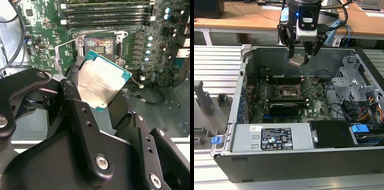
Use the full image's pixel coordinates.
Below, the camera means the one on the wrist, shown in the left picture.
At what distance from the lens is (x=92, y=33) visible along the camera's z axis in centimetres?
28.5

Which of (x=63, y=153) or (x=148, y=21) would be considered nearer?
(x=63, y=153)

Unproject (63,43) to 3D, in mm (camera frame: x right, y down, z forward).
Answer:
(-59, -99, 295)

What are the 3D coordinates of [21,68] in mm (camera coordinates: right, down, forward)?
(-163, -60, 342)

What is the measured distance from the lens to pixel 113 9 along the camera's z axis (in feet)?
0.863

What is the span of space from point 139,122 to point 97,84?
5.1 cm

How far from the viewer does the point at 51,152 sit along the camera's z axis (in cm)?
6.2

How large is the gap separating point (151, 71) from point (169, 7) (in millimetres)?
120

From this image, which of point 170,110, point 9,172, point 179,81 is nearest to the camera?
point 9,172

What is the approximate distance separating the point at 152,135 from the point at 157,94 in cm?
24.5

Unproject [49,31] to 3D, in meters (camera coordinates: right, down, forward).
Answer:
(-0.083, -0.116, 0.282)

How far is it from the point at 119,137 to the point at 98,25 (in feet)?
0.734

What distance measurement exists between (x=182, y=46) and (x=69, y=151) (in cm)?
29.2

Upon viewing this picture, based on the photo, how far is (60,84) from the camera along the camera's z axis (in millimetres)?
111

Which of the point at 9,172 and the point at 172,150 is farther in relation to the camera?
the point at 172,150

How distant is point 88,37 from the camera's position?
11.32 inches

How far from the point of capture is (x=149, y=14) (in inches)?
10.45

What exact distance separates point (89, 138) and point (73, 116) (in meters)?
0.016

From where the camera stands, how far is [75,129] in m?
0.075

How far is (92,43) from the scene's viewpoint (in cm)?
29.4

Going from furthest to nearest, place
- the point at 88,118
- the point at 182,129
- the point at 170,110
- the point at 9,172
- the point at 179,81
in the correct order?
1. the point at 179,81
2. the point at 170,110
3. the point at 182,129
4. the point at 88,118
5. the point at 9,172

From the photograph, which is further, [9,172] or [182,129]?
[182,129]

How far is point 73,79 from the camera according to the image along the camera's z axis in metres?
0.127
